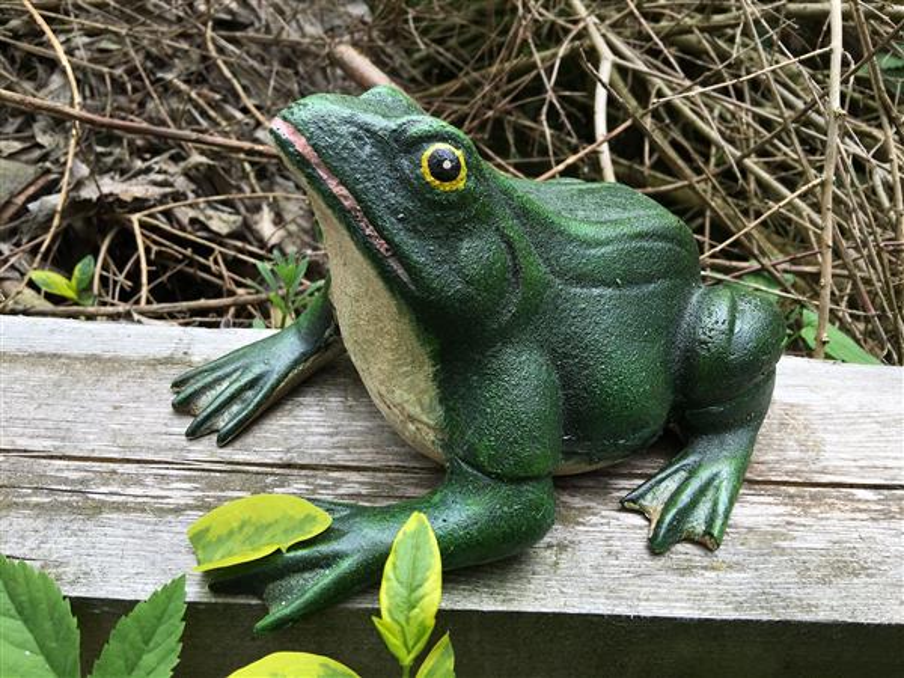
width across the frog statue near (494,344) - 0.138 m
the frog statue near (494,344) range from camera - 0.458 m
